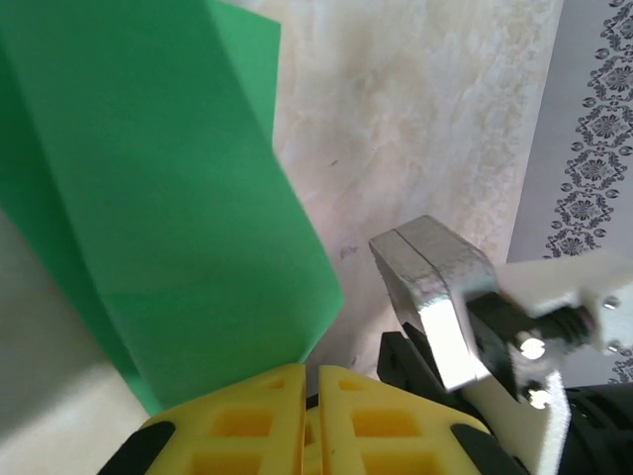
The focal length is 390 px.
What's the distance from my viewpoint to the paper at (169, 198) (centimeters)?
Looks like 9.0 cm.
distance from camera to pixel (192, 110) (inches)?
About 3.6 in from the camera.
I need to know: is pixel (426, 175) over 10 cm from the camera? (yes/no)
yes
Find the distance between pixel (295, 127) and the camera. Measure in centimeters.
About 12.6 cm.
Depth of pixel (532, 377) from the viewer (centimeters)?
9.1 cm or so.
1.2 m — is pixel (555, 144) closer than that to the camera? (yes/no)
yes
